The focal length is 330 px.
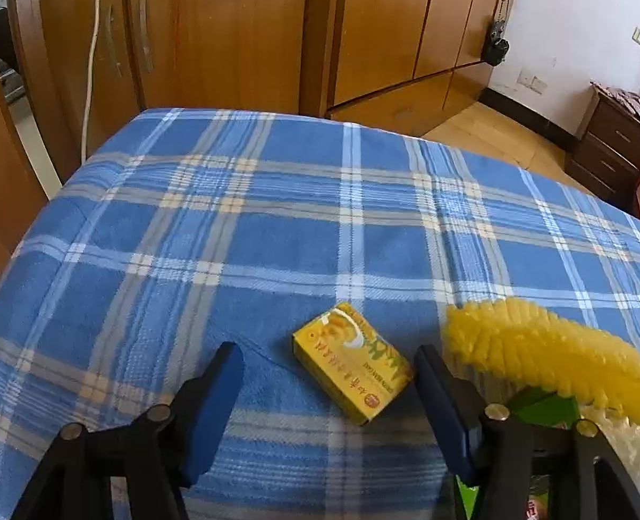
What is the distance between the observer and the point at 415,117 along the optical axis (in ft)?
3.645

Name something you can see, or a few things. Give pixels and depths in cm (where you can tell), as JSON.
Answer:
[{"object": "yellow foam net", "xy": [564, 359]}, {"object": "worktop", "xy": [282, 232], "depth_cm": 16.8}, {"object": "yellow box", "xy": [352, 363], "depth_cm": 11.2}]

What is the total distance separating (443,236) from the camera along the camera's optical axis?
0.576 ft

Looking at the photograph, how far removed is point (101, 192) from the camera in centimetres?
17.6

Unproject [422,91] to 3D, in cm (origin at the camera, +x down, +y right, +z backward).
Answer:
(-60.0, 35.9, -100.8)

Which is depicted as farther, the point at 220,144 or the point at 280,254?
the point at 220,144

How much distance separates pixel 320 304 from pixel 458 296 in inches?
2.70

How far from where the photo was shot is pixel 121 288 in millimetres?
137

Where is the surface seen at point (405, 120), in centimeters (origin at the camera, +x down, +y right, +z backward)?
(-49.2, 29.7, -105.1)

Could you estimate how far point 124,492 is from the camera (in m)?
0.082

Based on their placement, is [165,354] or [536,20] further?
[536,20]

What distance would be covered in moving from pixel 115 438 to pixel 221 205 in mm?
136

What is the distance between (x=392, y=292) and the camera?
0.150 m

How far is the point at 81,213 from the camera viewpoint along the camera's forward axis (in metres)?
0.163

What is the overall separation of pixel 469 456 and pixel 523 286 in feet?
0.420

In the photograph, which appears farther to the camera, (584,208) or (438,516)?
(584,208)

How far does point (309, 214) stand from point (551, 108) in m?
2.115

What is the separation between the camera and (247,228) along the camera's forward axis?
16.7 centimetres
